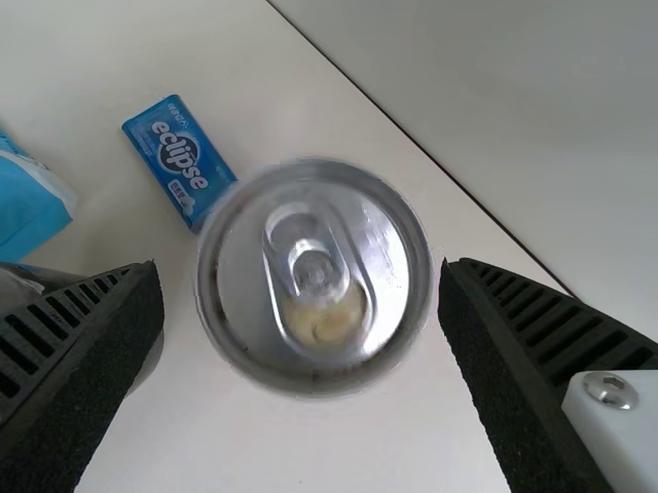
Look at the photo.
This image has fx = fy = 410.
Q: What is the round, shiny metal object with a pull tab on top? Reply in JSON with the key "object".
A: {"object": "can"}
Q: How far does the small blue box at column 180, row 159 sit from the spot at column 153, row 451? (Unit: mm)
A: I get 167 millimetres.
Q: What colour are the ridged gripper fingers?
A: Black
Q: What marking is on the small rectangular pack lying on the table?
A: It has the word "eclipse" printed on it in white letters.
